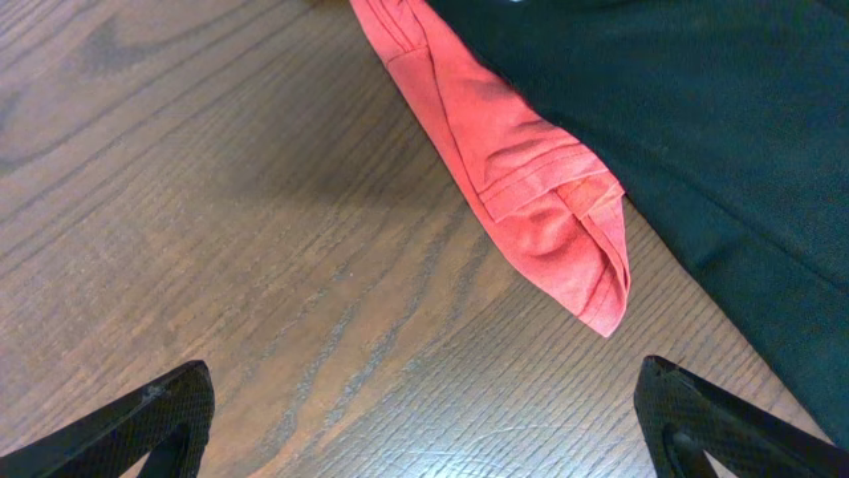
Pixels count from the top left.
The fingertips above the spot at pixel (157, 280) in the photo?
no
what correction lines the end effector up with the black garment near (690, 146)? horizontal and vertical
right 13.9 cm, then up 2.2 cm
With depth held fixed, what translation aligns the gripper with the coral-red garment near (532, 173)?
right 5.5 cm, then up 1.1 cm
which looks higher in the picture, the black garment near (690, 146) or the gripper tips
the black garment near (690, 146)
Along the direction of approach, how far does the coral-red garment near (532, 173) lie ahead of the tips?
about 13.7 cm
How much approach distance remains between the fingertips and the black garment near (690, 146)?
about 15.1 cm
